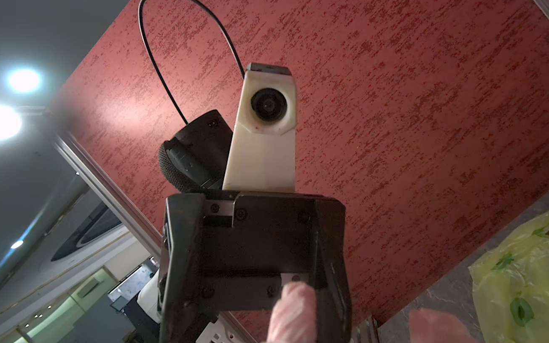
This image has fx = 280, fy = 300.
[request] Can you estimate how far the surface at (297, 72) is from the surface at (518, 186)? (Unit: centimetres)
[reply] Estimated: 55.8 centimetres.
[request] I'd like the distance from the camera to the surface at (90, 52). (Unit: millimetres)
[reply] Depth: 733 millimetres.
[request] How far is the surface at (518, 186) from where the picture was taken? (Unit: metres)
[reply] The surface at (518, 186) sits about 0.587 metres away.
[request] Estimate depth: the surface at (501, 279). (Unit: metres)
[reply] I'd estimate 0.463 metres.
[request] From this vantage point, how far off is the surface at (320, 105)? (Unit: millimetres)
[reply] It's 643 millimetres away.
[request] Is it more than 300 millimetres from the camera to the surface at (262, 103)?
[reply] no
